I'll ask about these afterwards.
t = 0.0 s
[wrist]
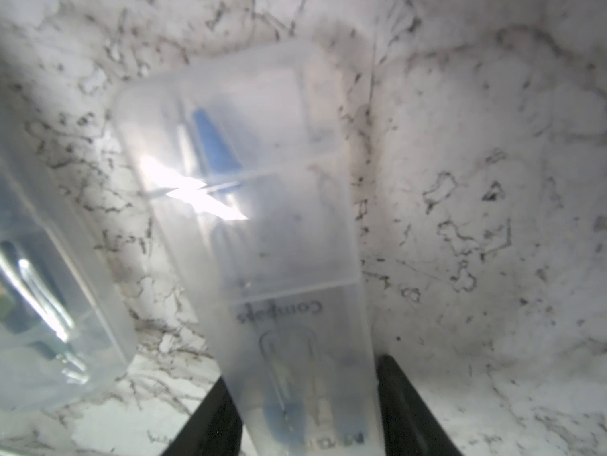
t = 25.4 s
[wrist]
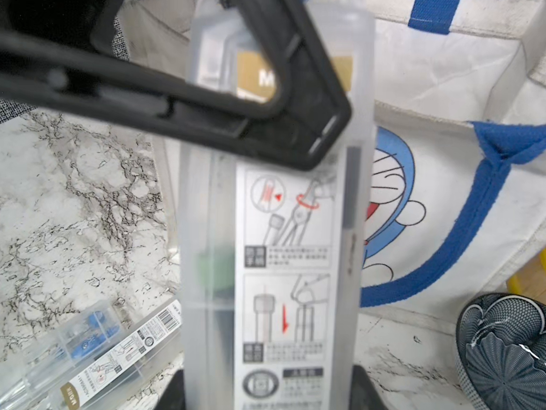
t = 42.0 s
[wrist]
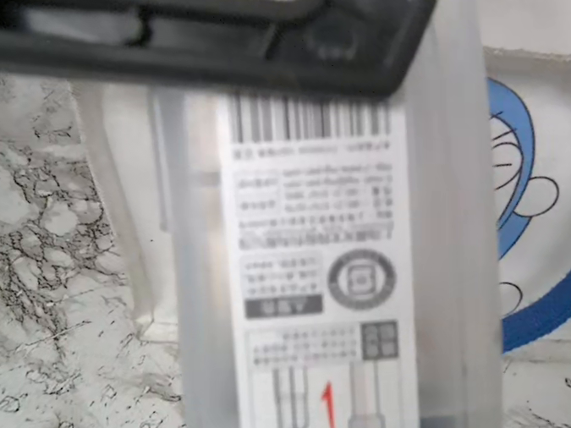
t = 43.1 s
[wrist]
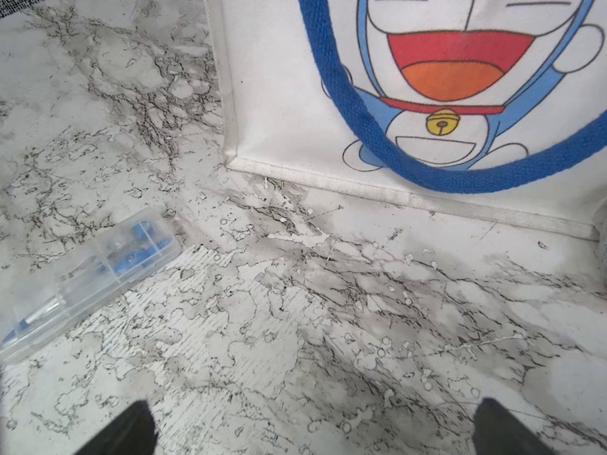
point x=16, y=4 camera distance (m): 0.499
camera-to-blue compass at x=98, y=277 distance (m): 0.227
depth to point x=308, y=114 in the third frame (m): 0.066
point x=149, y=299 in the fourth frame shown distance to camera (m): 0.237
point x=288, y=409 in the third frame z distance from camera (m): 0.072
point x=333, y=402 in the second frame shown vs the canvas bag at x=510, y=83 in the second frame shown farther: canvas bag at x=510, y=83 in the second frame shown
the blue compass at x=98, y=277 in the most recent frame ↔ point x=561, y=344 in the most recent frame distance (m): 0.314
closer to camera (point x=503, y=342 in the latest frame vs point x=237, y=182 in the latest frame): point x=503, y=342 in the latest frame
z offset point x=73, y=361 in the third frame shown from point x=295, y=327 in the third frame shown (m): 0.297
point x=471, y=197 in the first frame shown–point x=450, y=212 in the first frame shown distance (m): 0.006
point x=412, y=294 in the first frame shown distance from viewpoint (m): 0.083
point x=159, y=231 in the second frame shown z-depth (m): 0.383
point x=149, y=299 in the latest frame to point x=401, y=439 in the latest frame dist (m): 0.185
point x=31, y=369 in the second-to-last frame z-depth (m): 0.367
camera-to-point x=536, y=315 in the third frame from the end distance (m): 0.279
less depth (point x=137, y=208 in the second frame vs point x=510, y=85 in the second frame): point x=510, y=85 in the second frame
